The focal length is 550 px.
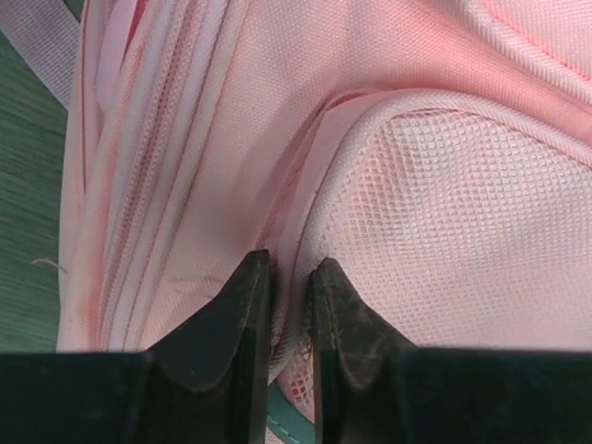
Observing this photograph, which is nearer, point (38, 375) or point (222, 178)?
point (38, 375)

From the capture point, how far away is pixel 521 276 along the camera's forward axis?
6.41 inches

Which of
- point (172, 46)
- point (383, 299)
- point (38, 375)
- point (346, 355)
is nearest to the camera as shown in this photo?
point (38, 375)

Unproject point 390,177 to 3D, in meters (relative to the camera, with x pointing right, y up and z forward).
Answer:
(0.023, 0.011, 0.136)

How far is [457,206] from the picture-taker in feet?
0.476

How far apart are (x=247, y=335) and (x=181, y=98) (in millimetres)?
68

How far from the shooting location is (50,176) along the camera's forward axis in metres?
0.224

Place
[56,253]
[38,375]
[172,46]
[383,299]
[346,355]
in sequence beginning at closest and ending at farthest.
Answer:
[38,375], [346,355], [172,46], [383,299], [56,253]

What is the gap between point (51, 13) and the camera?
8.10 inches

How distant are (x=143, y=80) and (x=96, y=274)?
0.057 metres

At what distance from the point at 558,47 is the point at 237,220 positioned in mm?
95

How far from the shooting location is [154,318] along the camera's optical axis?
0.499 ft

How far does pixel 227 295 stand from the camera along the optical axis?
0.110 m

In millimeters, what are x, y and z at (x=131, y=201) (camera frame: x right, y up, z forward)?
(-42, 5, 140)

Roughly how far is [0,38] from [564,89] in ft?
0.640

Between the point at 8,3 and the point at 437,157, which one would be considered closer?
the point at 437,157

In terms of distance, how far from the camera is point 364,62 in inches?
5.50

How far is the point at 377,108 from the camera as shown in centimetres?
13.1

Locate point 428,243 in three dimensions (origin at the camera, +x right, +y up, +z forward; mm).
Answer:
(35, -6, 147)

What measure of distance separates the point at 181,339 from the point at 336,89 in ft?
0.262

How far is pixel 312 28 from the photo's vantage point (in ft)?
0.441

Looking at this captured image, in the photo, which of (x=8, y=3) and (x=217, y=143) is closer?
(x=217, y=143)

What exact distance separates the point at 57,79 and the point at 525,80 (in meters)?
0.171
